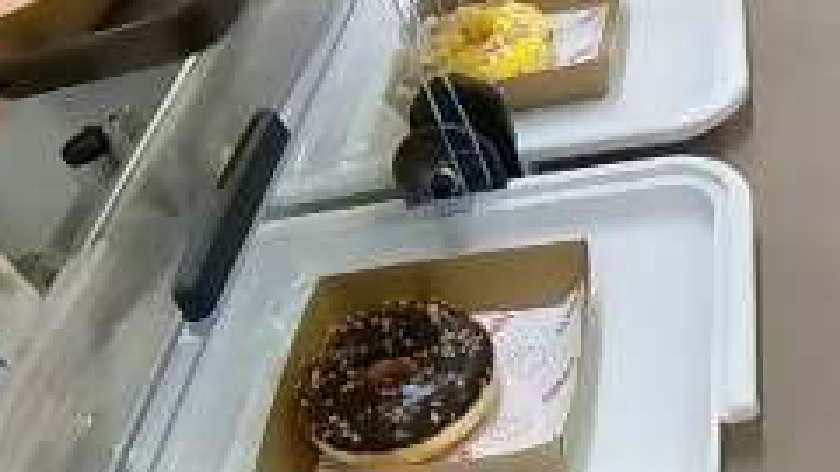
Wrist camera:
### What's the actual width across the chocolate donut? No need to be exact. Write numbers in words.
Nine centimetres.

### Looking at this photo, what's the depth of the chocolate donut? No need to be exact. Write numbers in words.
Fifty-six centimetres.

